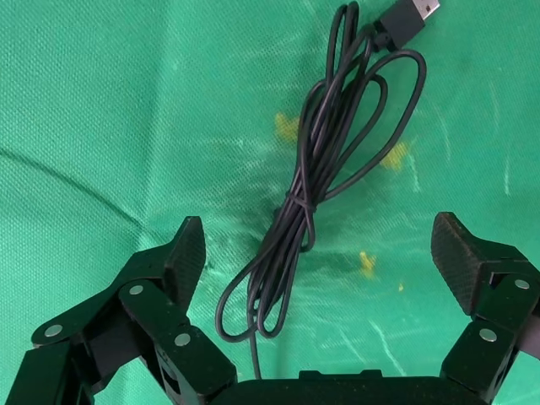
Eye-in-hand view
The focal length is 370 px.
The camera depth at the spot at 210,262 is 176 mm.
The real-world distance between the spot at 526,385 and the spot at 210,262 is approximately 244 mm.
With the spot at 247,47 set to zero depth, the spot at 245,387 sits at -86 mm.
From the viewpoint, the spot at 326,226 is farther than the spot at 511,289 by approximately 88 mm.
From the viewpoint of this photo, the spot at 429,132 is 177 mm away.
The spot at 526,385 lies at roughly 247 mm from the camera.
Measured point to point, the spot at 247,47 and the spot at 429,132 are 96 mm apart.
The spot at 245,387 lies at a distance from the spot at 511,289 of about 74 mm.
